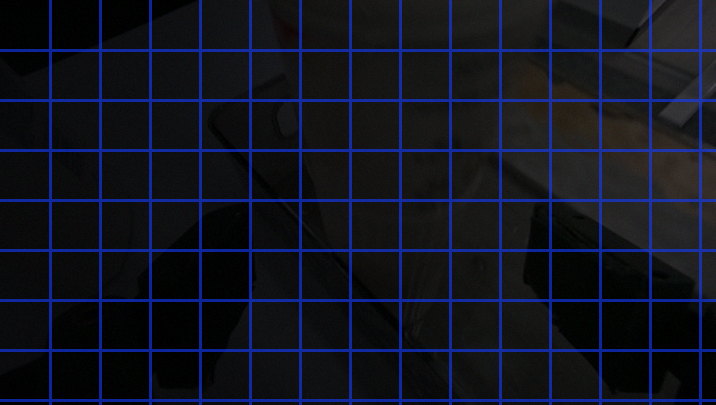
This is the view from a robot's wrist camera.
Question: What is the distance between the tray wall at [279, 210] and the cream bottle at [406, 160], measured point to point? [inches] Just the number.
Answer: 3.6

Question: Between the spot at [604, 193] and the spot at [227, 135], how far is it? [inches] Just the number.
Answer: 8.3

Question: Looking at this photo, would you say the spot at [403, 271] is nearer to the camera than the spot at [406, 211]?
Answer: no

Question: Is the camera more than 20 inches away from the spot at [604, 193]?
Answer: no

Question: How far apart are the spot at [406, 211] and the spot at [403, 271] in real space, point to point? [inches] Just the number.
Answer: 1.4

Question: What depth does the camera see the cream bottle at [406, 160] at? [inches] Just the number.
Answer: 3.0

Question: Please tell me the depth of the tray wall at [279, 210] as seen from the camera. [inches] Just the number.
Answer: 6.2

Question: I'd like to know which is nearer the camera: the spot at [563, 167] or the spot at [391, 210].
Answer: spot at [391, 210]

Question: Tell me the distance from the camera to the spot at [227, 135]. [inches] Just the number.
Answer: 7.5

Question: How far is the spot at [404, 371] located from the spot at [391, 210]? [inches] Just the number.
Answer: 3.9

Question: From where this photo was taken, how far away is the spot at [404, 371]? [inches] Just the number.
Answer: 6.3

